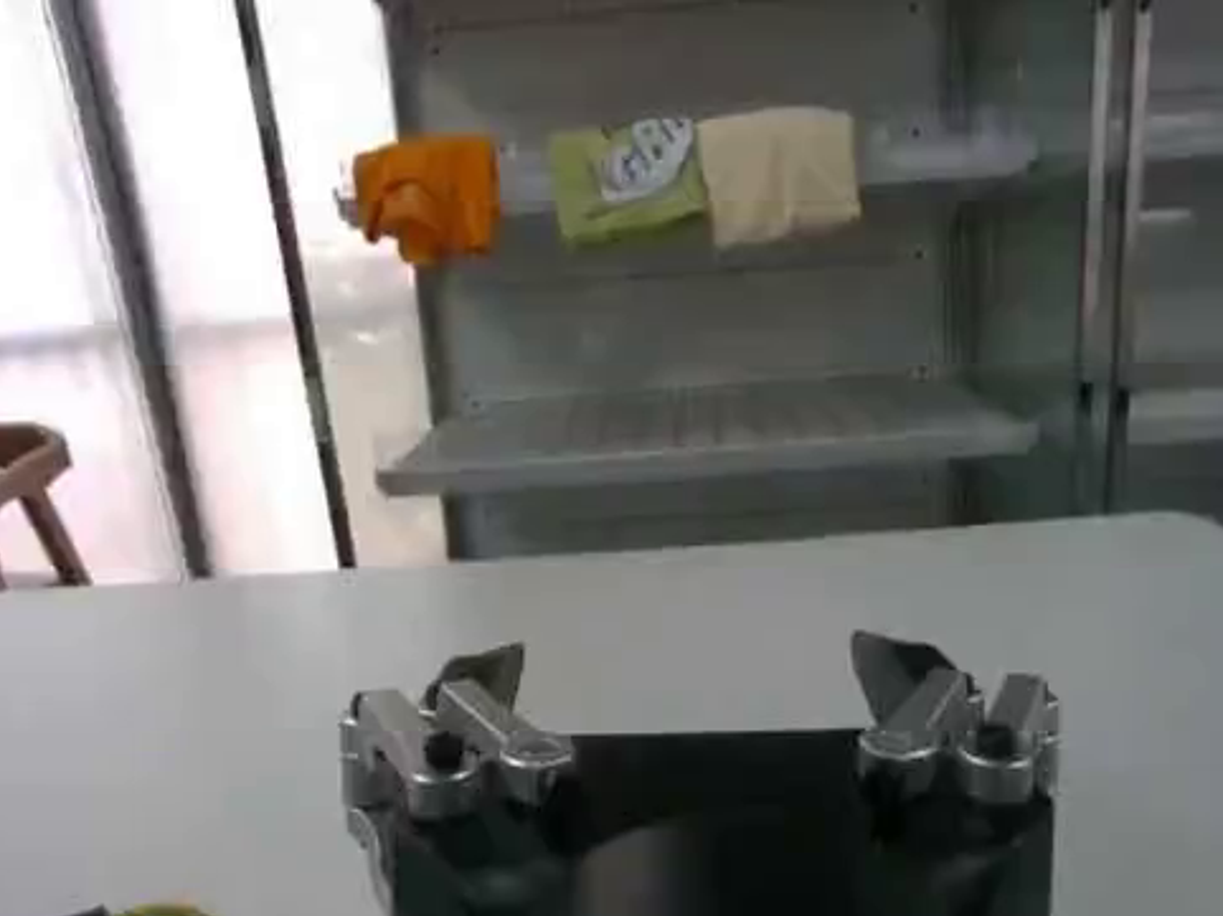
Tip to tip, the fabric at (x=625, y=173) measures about 7.3 inches.
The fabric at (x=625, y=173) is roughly 5.1 inches across.
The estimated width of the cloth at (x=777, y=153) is 7.2 inches.
